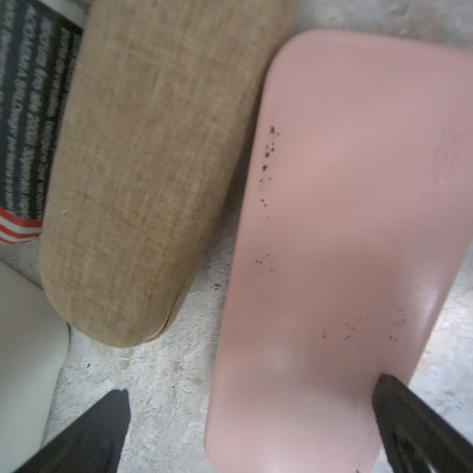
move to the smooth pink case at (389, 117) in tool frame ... 3.8 cm right, then 8.5 cm up, then 2.0 cm forward
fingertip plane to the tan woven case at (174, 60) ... 2.7 cm
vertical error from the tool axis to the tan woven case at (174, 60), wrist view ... 9.9 cm up
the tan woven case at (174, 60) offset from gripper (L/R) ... 2.3 cm left
